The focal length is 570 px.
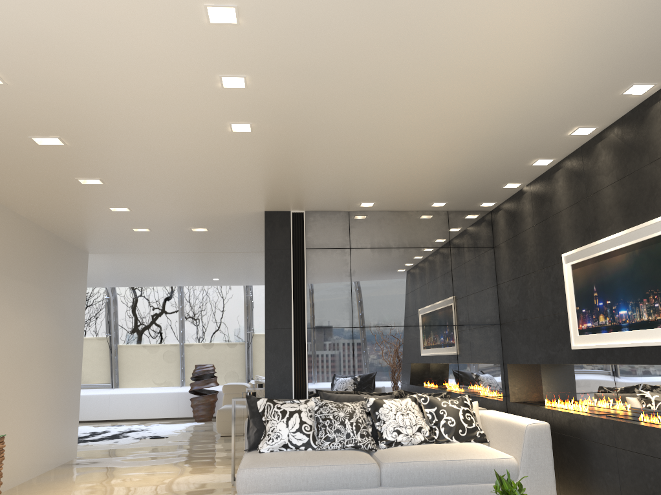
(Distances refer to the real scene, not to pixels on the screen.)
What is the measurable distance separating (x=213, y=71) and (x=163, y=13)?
59cm

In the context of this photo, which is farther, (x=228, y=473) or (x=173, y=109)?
(x=228, y=473)

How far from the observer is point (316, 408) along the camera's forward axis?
5.40m

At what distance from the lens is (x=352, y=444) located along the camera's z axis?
512 cm

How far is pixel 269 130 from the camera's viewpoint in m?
4.20

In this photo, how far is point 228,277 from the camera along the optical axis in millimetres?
11300

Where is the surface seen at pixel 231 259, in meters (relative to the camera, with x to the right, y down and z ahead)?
(-1.61, 0.20, 9.34)

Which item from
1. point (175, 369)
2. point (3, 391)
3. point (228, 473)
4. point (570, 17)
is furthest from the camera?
point (175, 369)

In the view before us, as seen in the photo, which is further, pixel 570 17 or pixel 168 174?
pixel 168 174

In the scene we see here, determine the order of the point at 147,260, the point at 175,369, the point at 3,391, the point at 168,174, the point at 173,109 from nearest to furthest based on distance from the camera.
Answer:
the point at 173,109 → the point at 168,174 → the point at 3,391 → the point at 147,260 → the point at 175,369

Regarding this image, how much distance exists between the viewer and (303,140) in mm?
4396

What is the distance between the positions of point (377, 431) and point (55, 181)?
3.75m

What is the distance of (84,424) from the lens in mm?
12675

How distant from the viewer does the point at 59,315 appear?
24.4 feet

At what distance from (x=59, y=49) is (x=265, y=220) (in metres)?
3.50

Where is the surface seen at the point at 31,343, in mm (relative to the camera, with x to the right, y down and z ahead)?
(-3427, 1100, 6571)

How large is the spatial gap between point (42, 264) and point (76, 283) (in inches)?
47.2

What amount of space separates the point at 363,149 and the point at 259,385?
5.07 metres

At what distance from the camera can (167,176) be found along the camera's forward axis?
16.9ft

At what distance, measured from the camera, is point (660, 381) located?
4.27m

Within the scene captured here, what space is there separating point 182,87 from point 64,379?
5.53m

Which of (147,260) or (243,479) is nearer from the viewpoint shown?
(243,479)

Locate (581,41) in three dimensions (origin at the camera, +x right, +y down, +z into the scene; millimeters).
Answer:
(1357, -1115, 3106)
